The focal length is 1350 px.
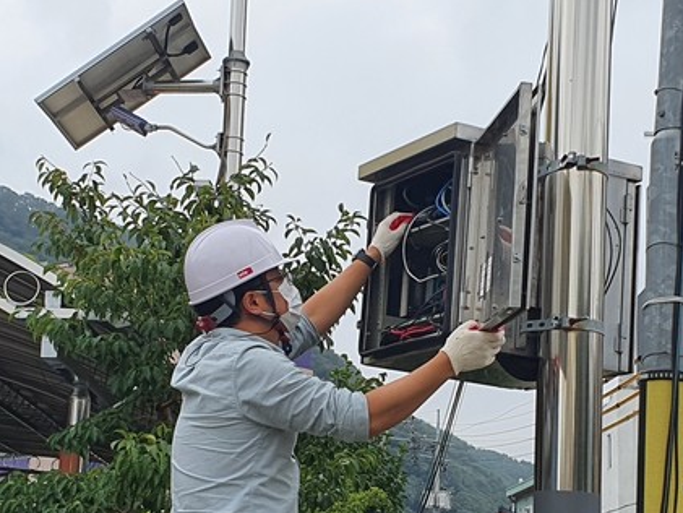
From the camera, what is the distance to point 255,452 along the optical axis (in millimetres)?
3428

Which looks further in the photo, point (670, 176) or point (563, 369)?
point (670, 176)

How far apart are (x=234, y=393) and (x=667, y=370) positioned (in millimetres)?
1925

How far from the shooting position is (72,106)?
9.69m

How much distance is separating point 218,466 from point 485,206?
1.12 m

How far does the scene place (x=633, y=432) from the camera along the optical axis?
27.4 metres

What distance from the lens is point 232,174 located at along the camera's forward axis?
27.4 feet

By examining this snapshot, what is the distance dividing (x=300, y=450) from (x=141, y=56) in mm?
3623

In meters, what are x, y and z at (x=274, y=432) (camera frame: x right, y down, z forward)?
(-0.17, 0.45, 3.46)

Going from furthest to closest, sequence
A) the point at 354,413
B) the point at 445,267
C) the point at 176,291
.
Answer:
the point at 176,291, the point at 445,267, the point at 354,413

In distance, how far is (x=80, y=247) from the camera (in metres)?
7.96

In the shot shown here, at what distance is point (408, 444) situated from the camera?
53.0ft

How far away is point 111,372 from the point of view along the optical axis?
25.4ft

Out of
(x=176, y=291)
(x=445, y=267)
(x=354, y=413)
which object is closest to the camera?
(x=354, y=413)

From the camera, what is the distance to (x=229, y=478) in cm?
341

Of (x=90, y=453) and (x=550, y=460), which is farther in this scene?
(x=90, y=453)

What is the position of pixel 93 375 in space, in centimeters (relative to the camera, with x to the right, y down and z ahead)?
(-183, 88, 1001)

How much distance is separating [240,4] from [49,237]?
8.60 ft

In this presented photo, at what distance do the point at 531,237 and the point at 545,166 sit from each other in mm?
245

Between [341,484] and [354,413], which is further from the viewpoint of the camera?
[341,484]

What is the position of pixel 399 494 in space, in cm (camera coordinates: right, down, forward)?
(72, 292, 1661)

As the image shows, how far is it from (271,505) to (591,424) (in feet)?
3.00

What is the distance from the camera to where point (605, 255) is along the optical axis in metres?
3.97
